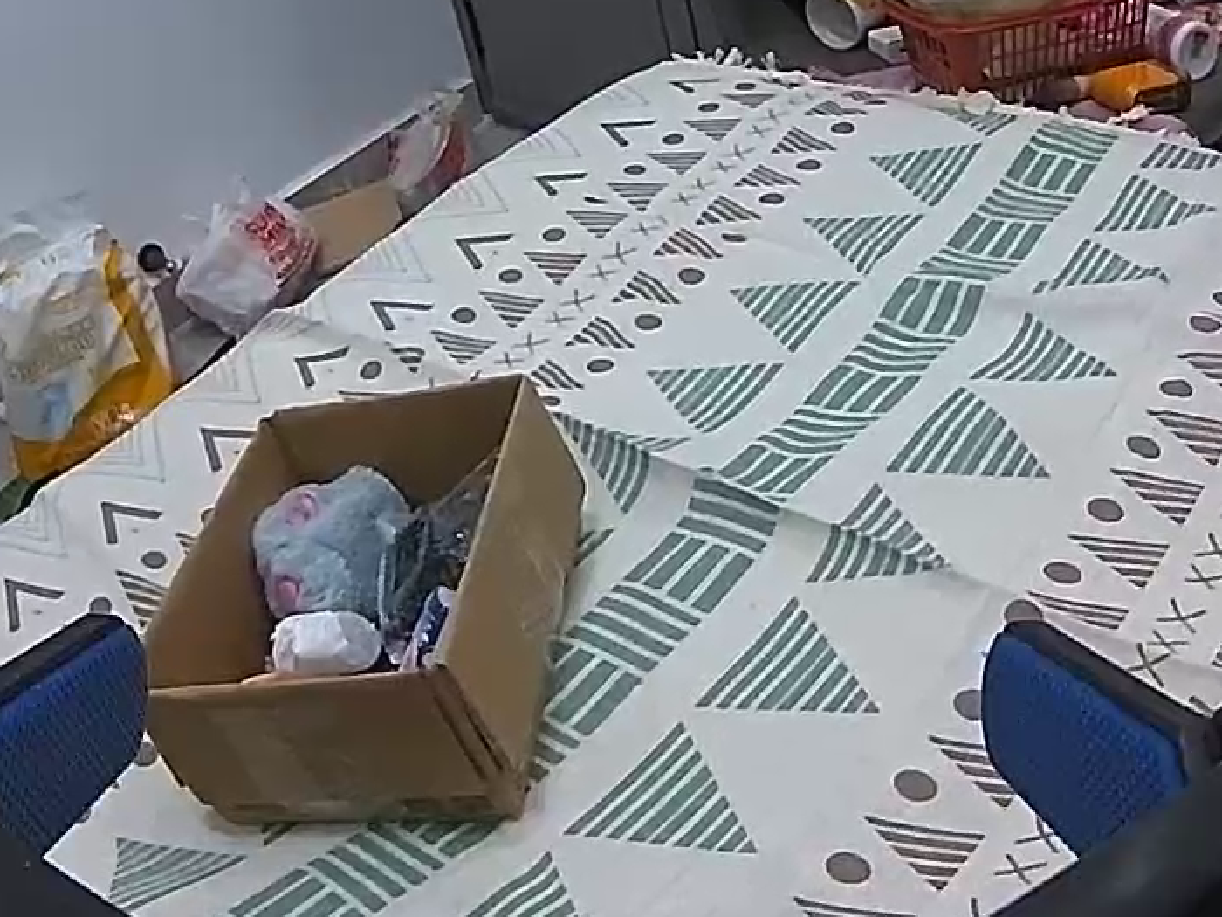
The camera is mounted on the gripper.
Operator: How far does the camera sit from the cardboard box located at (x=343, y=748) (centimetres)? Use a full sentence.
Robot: The z-distance from the camera to the cardboard box located at (x=343, y=748) is 49.6 cm.
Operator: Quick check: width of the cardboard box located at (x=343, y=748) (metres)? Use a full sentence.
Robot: The true width of the cardboard box located at (x=343, y=748) is 0.181 m.
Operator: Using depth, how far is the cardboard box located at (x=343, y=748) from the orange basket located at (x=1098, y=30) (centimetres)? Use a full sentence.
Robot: Taking depth into account, the cardboard box located at (x=343, y=748) and the orange basket located at (x=1098, y=30) are 74.1 cm apart.
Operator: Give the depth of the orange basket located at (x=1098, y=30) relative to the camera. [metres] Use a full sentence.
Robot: The orange basket located at (x=1098, y=30) is at a depth of 0.902 m.
